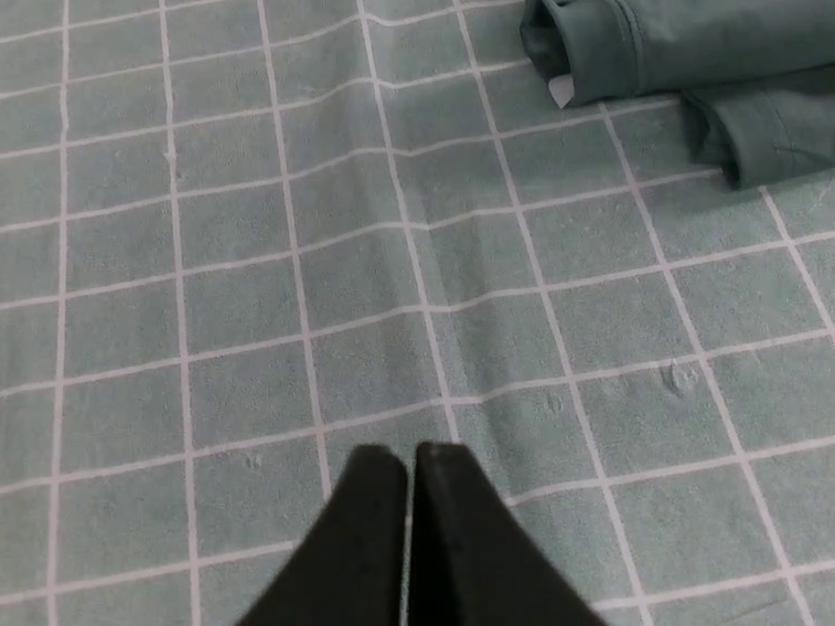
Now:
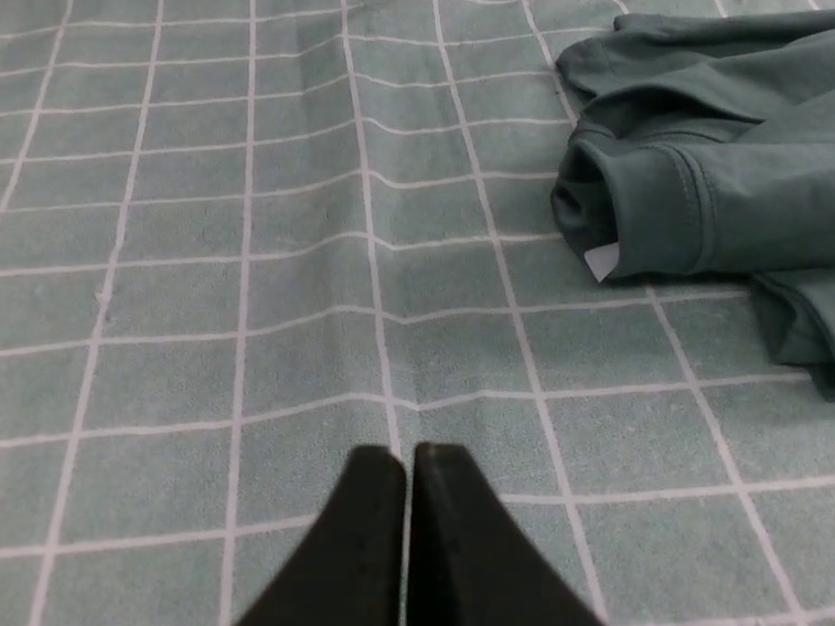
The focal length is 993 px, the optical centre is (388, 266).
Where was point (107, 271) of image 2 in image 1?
[167, 131]
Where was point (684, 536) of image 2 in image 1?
[624, 307]
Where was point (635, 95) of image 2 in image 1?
out of view
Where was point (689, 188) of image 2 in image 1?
[627, 38]
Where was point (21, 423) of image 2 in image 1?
[135, 268]
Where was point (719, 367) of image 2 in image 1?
[653, 169]
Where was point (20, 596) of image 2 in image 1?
[171, 395]
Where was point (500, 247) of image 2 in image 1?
[480, 78]
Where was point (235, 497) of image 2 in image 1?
[305, 311]
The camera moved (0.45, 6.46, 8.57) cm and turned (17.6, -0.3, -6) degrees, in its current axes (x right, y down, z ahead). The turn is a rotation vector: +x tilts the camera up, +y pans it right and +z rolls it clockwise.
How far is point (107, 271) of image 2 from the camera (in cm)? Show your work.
Match in image 1: (167, 131)
Lens distortion: small
With the camera's turn undone = (167, 131) rotated by (-17.6, 0.3, 6) degrees = (171, 416)
Shift in y = 416 - 271 = 145 px
Pixels from centre = 416 - 266 = 150 px
Depth = (focal length * move down - pixels from centre * move ahead) / shift = (993 * 6.46 - 150 * 8.57) / 145 = (6414.78 - 1285.5) / 145 = 5129.28 / 145 = 35.4 cm
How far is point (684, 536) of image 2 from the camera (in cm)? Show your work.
Match in image 1: (624, 307)
Lens distortion: small
With the camera's turn undone = (624, 307) rotated by (-17.6, 0.3, 6) degrees = (623, 654)
Shift in y = 654 - 536 = 118 px
Pixels from centre = 654 - 266 = 388 px
Depth = (focal length * move down - pixels from centre * move ahead) / shift = (993 * 6.46 - 388 * 8.57) / 118 = (6414.78 - 3325.16) / 118 = 3089.62 / 118 = 26.2 cm
